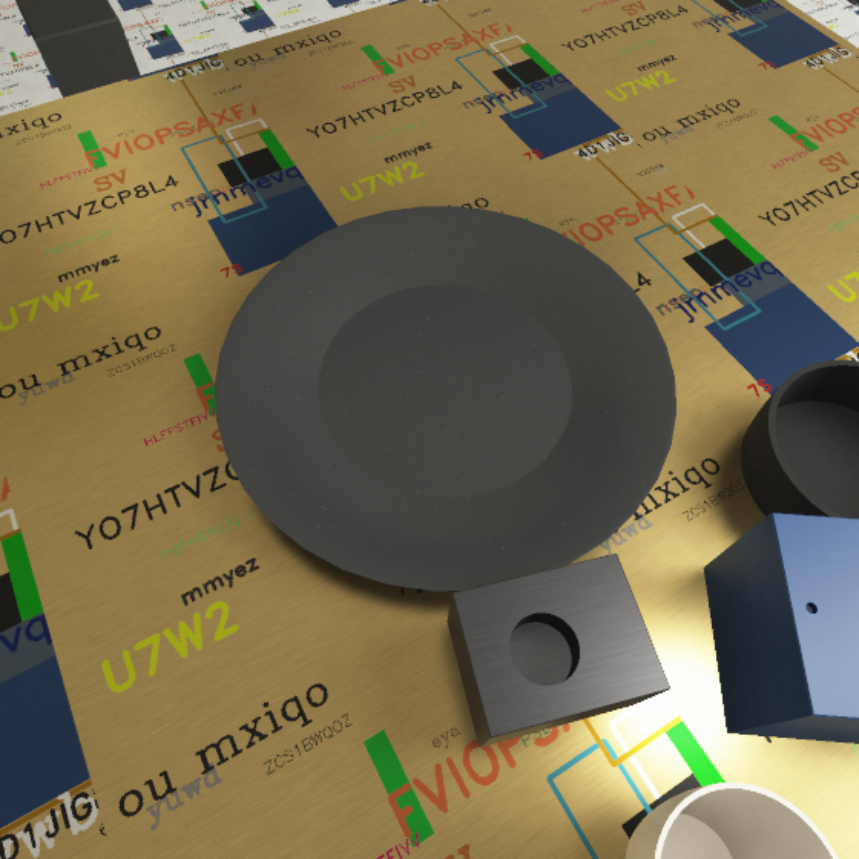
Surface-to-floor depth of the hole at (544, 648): 2 cm
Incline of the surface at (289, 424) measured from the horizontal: 17°
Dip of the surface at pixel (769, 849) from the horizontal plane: 81°
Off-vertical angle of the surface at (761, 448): 1°
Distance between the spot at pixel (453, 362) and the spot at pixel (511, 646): 18 cm
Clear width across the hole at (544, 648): 3 cm
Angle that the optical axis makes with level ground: 60°
